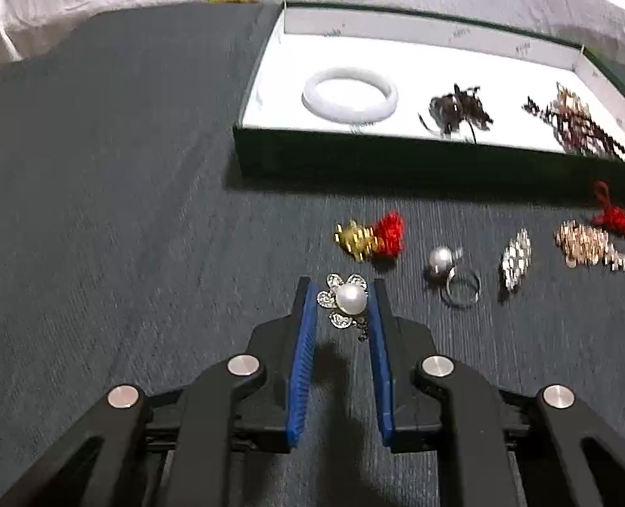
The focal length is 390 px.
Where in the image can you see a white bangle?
[349, 93]

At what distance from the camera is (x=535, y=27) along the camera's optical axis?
45.1 centimetres

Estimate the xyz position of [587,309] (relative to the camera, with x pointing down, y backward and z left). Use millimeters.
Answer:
(34, -166, -139)

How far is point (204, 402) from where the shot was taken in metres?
0.067

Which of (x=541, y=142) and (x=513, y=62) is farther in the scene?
(x=513, y=62)

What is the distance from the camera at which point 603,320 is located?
16.2 centimetres

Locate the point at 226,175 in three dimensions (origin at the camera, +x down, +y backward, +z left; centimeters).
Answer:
(-4.3, -21.6, 4.9)

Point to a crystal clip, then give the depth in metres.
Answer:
(516, 262), 0.177 metres

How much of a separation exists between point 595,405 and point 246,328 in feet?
0.530

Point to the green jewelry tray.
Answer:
(406, 158)

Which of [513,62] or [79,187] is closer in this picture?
[79,187]

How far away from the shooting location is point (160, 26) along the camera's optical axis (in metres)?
0.390

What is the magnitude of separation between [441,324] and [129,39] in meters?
0.433

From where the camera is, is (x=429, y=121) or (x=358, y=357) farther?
(x=429, y=121)

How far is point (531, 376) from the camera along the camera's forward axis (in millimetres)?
148

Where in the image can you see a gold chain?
[588, 245]

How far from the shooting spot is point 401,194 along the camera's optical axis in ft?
0.690

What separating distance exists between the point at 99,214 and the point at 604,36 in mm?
724

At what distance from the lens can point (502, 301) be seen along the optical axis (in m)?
0.171

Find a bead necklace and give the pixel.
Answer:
(575, 121)

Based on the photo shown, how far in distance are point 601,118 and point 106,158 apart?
0.408 meters

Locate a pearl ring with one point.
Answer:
(450,277)

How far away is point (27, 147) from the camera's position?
22.7cm
